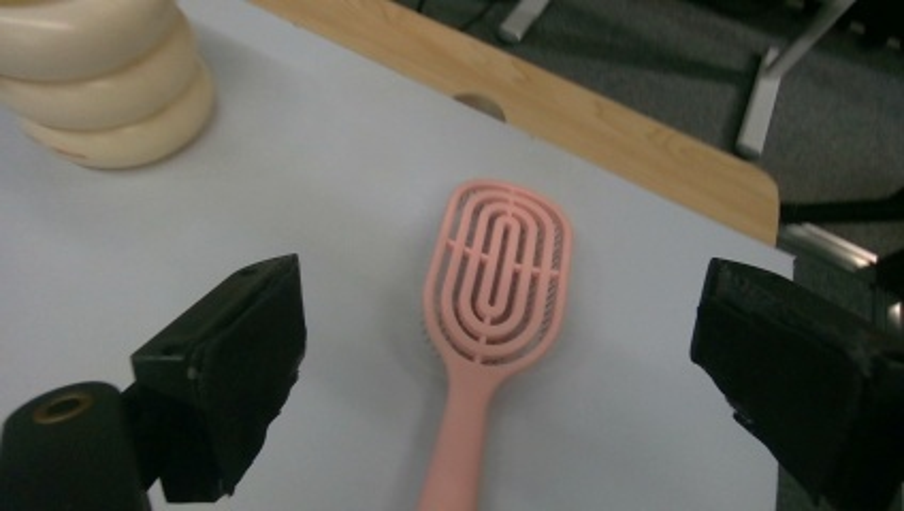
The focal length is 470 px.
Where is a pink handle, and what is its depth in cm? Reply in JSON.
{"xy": [465, 448], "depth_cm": 20.8}
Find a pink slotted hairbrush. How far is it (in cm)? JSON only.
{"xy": [499, 265], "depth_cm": 24.7}
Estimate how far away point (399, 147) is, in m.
0.313
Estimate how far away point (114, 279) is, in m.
0.243
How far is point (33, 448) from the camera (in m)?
0.052
